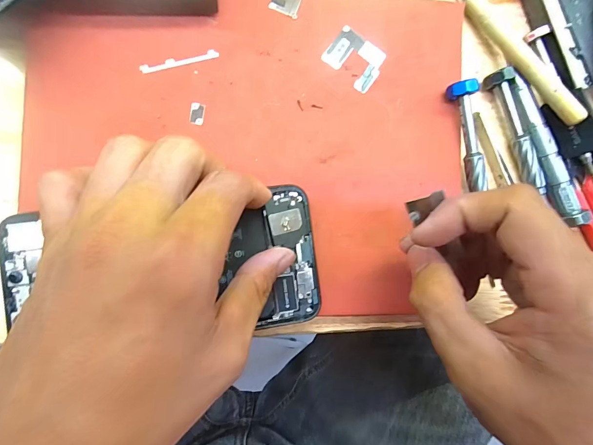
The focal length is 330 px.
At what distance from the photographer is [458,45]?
0.691 ft

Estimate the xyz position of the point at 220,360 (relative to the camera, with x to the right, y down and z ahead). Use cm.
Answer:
(-2.8, 5.1, 12.2)

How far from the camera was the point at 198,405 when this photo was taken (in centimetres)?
11.6

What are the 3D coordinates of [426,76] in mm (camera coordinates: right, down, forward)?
(80, -90, 205)

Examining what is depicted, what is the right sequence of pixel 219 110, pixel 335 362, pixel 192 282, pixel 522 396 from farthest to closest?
pixel 335 362 → pixel 219 110 → pixel 522 396 → pixel 192 282

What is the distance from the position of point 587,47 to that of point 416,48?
126 mm

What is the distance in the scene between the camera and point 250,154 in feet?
0.62

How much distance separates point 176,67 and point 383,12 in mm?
128

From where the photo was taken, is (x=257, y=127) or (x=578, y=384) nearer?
(x=578, y=384)

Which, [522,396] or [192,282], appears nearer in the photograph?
[192,282]

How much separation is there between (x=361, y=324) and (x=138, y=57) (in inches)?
7.89

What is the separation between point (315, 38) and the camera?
0.20 m

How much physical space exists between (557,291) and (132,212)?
5.78 inches

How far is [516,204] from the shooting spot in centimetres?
12.4

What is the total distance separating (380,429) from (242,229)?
24.9 cm

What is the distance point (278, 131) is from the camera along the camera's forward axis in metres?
0.19

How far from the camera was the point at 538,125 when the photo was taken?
0.21 metres

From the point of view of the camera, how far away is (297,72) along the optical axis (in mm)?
196

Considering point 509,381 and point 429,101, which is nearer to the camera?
point 509,381

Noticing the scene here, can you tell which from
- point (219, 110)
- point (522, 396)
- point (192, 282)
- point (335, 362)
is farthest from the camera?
point (335, 362)

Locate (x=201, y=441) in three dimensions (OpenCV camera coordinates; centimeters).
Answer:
(-9.9, 23.0, 34.8)

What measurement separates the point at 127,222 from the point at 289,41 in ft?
0.48

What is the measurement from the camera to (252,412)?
39.5 centimetres
